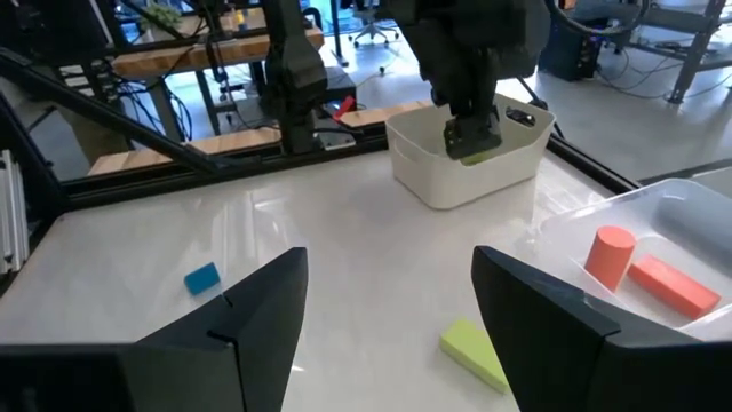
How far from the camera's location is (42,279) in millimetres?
415

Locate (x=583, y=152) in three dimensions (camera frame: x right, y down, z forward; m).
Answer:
(0.308, -0.069, 0.517)

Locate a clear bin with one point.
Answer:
(675,229)

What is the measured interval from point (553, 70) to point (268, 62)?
10.724ft

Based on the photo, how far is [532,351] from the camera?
3.06 inches

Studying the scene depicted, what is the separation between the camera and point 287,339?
0.09m

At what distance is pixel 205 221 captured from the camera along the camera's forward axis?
18.98 inches

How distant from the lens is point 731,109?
2.45 m

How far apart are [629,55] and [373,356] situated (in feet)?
12.95

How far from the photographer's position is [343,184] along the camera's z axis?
529 mm

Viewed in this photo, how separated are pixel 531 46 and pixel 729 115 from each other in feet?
10.15

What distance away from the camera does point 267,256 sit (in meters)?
0.42

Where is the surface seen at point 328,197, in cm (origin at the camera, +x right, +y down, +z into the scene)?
(-4.7, -0.7, 50.5)

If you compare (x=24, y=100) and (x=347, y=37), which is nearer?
(x=24, y=100)

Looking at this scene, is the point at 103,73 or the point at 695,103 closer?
the point at 103,73

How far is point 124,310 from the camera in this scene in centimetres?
36.8

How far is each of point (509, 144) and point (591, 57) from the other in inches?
122.93

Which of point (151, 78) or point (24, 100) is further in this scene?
point (151, 78)
